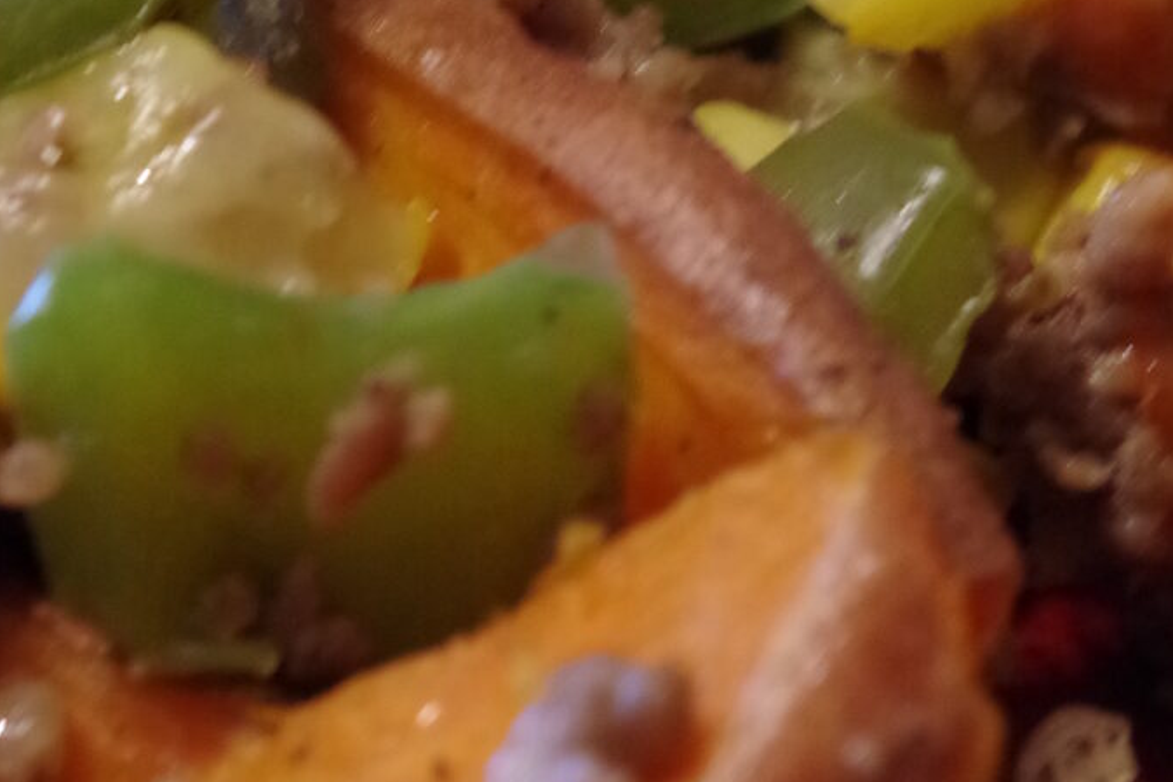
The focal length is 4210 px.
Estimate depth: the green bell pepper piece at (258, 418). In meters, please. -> It's 0.111 meters away.
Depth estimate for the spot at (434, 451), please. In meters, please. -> It's 0.111 meters away.
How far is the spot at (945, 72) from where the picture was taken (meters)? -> I'd say 0.130 meters.
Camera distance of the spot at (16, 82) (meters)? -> Depth: 0.118 meters.
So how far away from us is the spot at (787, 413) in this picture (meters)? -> The camera is 0.111 meters from the spot at (787, 413).
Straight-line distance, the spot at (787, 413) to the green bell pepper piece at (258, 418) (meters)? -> Somewhere around 0.014 meters.
